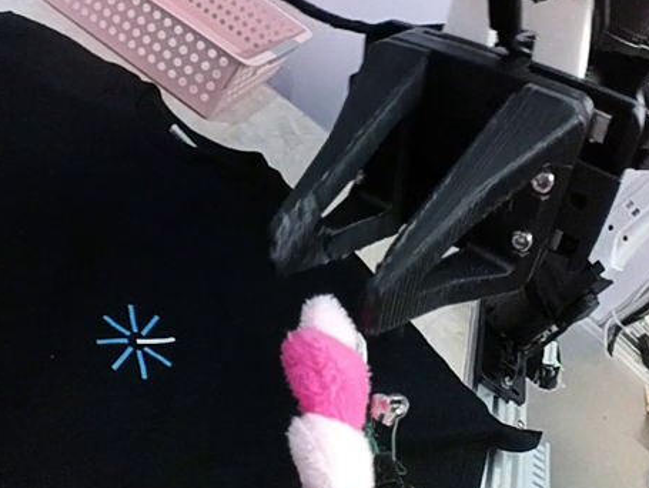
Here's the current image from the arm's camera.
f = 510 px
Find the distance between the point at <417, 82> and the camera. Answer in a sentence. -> From the lens, the point at <417, 82> is about 6 in away.
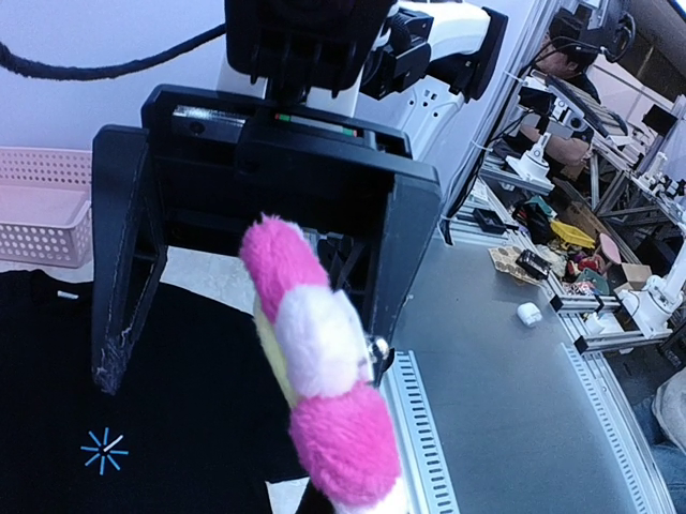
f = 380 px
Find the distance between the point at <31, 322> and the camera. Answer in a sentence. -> From the lens, the point at <31, 322> is about 14 in away.
